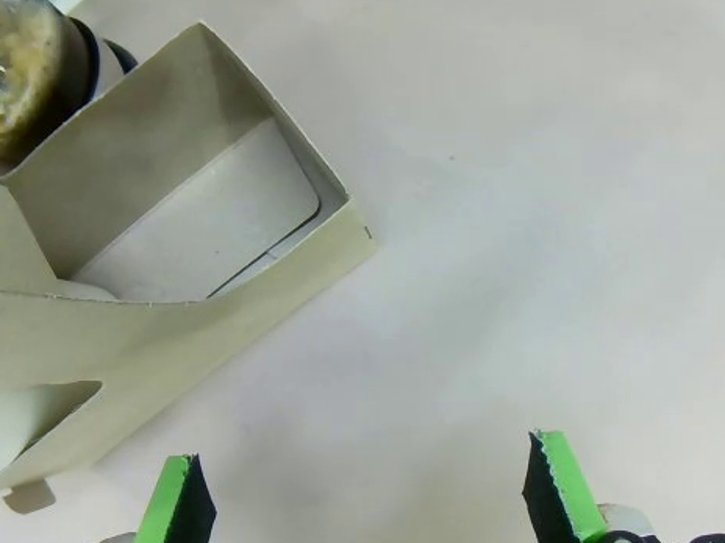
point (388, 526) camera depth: 9 inches
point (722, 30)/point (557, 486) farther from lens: point (722, 30)
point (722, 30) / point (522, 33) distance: 5 inches
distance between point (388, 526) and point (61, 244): 8 inches
